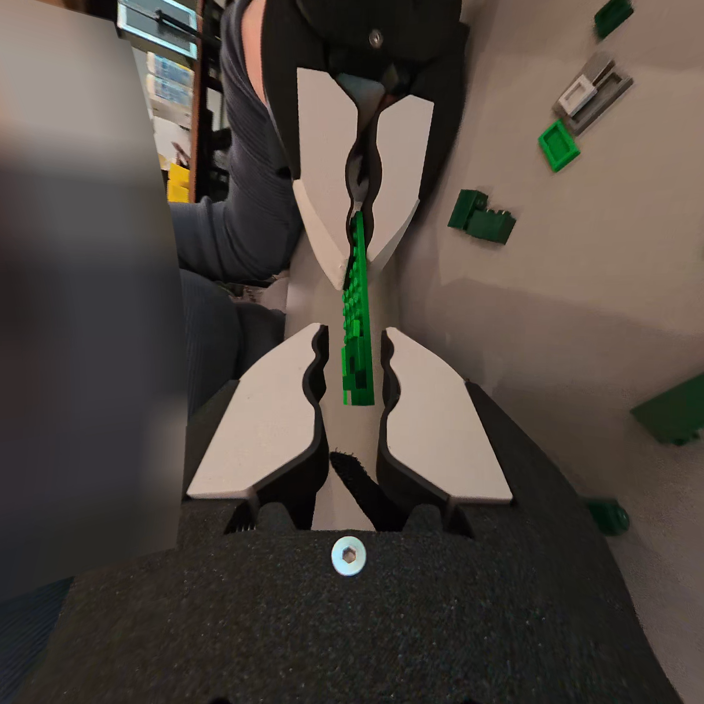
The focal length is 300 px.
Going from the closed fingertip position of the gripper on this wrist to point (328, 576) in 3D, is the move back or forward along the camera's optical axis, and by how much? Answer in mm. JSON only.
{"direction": "back", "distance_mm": 96}

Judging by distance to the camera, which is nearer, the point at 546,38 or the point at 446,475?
the point at 446,475

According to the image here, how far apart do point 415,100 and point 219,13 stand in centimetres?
408.7

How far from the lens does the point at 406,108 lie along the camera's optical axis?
13.5cm

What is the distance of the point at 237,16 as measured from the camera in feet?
0.521

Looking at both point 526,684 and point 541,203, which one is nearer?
point 526,684

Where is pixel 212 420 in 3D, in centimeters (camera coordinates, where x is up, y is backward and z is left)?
(-1.8, -7.9, 3.7)

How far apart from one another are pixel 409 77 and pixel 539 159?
2.80 inches

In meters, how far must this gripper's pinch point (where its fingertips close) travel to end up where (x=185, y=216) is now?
0.314

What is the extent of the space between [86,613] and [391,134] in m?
0.178

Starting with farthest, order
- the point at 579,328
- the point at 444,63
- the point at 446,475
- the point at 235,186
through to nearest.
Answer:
the point at 235,186
the point at 444,63
the point at 579,328
the point at 446,475

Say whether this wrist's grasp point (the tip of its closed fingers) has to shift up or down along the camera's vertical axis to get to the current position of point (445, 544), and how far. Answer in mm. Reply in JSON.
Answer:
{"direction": "down", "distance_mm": 43}

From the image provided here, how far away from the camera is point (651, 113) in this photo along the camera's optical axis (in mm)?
85

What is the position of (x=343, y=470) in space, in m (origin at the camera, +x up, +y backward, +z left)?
(-0.091, -0.227, 0.006)

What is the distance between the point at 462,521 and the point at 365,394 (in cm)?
7.9

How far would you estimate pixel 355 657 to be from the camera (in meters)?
0.039

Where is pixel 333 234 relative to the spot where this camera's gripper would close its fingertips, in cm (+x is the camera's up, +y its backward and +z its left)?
(4.7, 0.1, 0.9)

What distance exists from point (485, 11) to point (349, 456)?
257 mm

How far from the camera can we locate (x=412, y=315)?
0.553ft

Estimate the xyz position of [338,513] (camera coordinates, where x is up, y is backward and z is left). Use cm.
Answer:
(-12.7, -23.2, 1.1)

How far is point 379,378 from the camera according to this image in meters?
0.193

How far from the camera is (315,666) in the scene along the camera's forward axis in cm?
3.9

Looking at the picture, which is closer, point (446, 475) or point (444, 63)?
point (446, 475)

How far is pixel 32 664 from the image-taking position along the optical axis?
0.203m

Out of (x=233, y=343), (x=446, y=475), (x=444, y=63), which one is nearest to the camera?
(x=446, y=475)

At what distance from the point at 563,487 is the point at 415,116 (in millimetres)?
157

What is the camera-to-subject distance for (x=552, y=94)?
0.357ft
